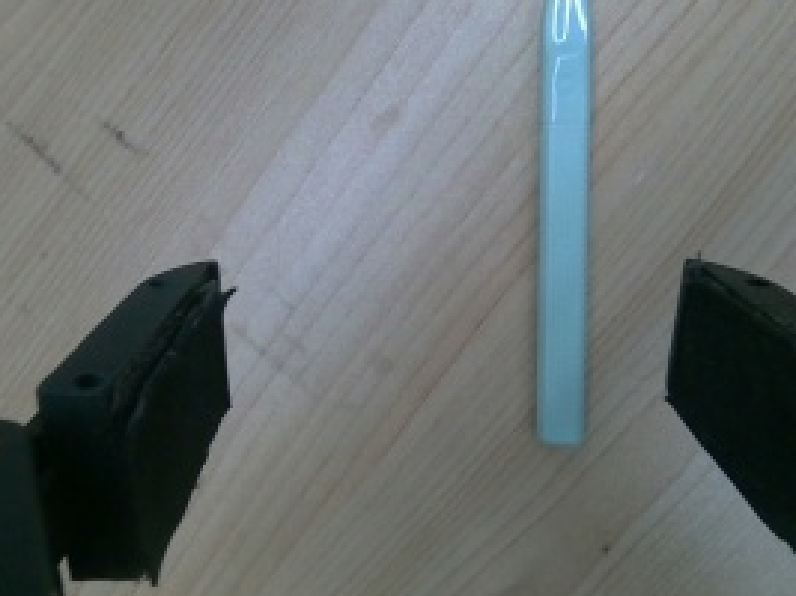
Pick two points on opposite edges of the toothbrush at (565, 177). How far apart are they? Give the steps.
Real span ≈ 1.2 cm
Opposite edges: (542, 177), (590, 177)
Span in pixels = 590 - 542 = 48 px
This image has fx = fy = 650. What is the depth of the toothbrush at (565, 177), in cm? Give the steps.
Depth = focal length · real span / span in pixels = 650 · 1.2 / 48 = 16.2 cm
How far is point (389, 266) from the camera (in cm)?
18.2
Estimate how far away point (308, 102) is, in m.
0.18
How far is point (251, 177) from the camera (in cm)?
18.6
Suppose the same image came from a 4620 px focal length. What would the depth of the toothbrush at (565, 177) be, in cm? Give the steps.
Depth = focal length · real span / span in pixels = 4620 · 1.2 / 48 = 115.5 cm
